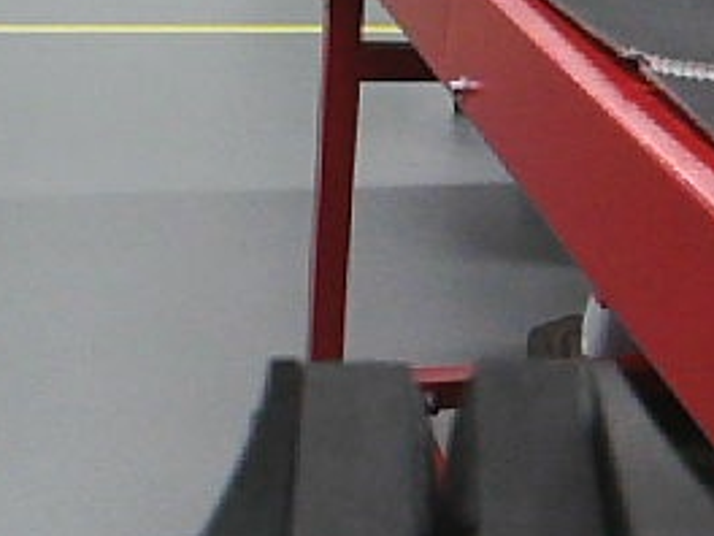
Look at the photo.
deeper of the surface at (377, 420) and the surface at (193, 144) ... the surface at (193, 144)
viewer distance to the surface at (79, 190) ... 238.4 cm
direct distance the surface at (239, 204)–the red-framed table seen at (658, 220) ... 178.4 cm
